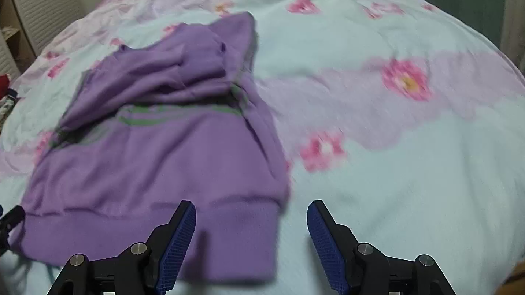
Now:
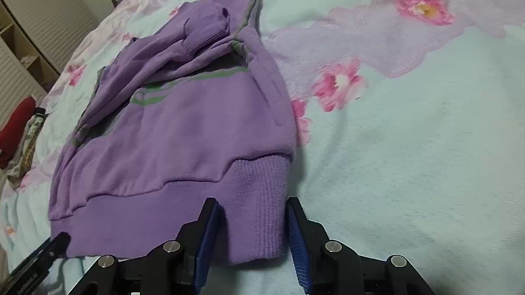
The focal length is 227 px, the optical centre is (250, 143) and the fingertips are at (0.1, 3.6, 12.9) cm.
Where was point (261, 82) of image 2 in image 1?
[261, 135]
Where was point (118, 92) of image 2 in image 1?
[104, 102]
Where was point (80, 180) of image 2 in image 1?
[57, 187]
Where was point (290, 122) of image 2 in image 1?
[283, 177]
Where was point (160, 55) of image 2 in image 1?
[154, 77]
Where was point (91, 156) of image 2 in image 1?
[70, 165]
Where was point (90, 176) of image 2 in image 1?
[69, 186]
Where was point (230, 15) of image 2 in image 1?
[227, 52]
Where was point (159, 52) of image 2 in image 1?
[153, 73]
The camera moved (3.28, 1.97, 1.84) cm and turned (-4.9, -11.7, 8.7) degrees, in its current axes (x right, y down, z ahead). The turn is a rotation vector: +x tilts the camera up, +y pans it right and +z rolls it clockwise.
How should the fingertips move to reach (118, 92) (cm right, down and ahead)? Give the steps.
Same point in image 1: (104, 102)
Lens distortion: too large to triangulate
Depth by eye ≈ 26.4 cm
Right of the camera ≈ -17.8 cm
Down from the camera ≈ -7.0 cm
Offset = (right, down, depth) − fingertips = (-17.8, -7.0, 26.4) − (0.1, 3.6, 12.9) = (-17.9, -10.6, 13.5) cm
Would the fingertips close on that exact spot? no
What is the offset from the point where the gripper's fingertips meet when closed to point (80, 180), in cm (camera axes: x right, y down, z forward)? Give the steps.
Same point in image 1: (57, 187)
Lens distortion: too large to triangulate
Depth by eye ≈ 20.4 cm
Right of the camera ≈ -19.6 cm
Down from the camera ≈ 4.3 cm
Offset = (right, down, depth) − fingertips = (-19.6, 4.3, 20.4) − (0.1, 3.6, 12.9) = (-19.7, 0.7, 7.5) cm
Would the fingertips close on that exact spot? no
